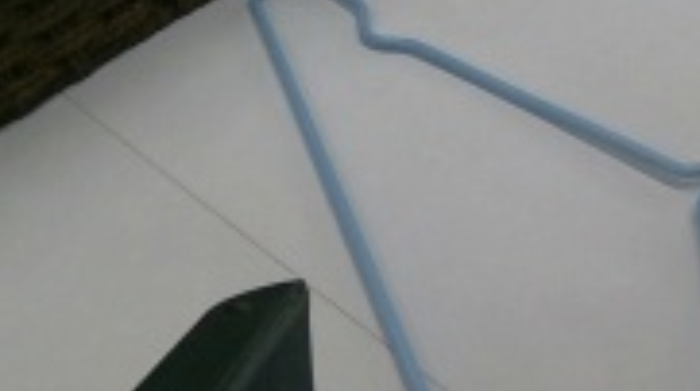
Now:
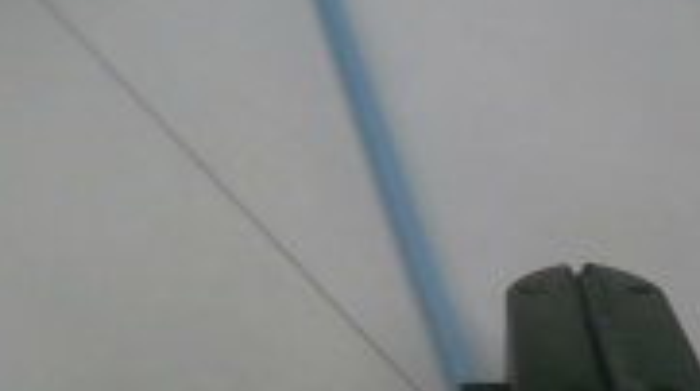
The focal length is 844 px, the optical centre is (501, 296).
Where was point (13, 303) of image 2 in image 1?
[112, 305]
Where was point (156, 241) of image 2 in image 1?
[204, 267]
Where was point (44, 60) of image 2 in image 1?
[136, 181]
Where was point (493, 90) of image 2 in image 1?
[408, 179]
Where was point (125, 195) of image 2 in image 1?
[186, 245]
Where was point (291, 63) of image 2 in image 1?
[290, 174]
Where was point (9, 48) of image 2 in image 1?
[114, 176]
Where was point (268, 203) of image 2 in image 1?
[274, 242]
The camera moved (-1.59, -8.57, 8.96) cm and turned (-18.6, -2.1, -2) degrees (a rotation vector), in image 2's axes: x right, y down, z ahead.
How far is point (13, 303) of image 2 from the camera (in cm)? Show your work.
Match in image 1: (112, 305)
Lens distortion: small
With the camera's turn undone = (112, 305) rotated by (18.6, 2.1, 2) degrees = (134, 10)
Parallax in y = 10 - 303 = -293 px
Pixels from centre = 10 - 296 = -286 px
Depth = (focal length * move down - pixels from centre * move ahead) / parallax = (844 * (-8.57) - (-286) * 8.96) / (-293) = (-7233.08 - (-2562.56)) / (-293) = -4670.52 / (-293) = 15.9 cm
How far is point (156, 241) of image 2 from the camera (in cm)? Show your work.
Match in image 1: (204, 267)
Lens distortion: small
With the camera's turn undone = (204, 267) rotated by (18.6, 2.1, 2) degrees = (226, -29)
Parallax in y = -29 - 241 = -270 px
Pixels from centre = -29 - 296 = -325 px
Depth = (focal length * move down - pixels from centre * move ahead) / parallax = (844 * (-8.57) - (-325) * 8.96) / (-270) = (-7233.08 - (-2912)) / (-270) = -4321.08 / (-270) = 16.0 cm
